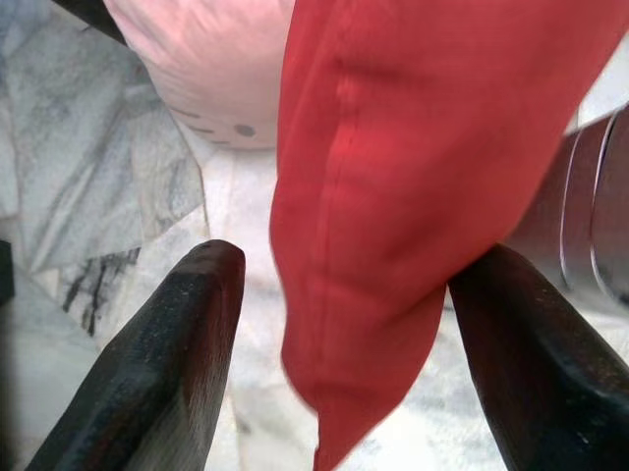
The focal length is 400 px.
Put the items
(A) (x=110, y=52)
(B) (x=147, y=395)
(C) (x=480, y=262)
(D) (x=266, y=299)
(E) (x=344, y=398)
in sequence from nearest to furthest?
1. (B) (x=147, y=395)
2. (C) (x=480, y=262)
3. (E) (x=344, y=398)
4. (D) (x=266, y=299)
5. (A) (x=110, y=52)

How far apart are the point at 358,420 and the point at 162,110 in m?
0.80

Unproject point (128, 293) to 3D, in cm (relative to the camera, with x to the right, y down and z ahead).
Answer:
(-36.2, 11.0, 75.4)

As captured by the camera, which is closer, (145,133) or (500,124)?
(500,124)

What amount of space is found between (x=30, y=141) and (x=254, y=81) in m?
0.62

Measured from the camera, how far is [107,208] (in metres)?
0.78

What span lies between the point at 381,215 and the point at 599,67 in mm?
46

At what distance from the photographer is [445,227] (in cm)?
7.2

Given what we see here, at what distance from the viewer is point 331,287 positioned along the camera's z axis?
0.08m

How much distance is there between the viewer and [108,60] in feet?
2.68

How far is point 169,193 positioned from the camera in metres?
0.76

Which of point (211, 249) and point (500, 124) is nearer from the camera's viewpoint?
point (500, 124)

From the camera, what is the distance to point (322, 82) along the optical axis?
0.237 ft

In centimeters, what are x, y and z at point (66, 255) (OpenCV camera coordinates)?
(-50.5, 3.8, 79.1)

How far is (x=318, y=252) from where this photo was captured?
3.12 inches

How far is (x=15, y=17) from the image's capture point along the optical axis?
86.6 centimetres

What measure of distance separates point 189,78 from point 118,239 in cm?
41.1

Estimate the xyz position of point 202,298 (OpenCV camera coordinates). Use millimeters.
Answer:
(-20, 11, 69)

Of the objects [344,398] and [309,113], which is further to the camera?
[344,398]

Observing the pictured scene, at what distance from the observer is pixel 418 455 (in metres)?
0.60

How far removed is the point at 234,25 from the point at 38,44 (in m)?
0.68

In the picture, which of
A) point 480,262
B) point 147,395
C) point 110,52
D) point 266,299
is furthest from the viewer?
point 110,52
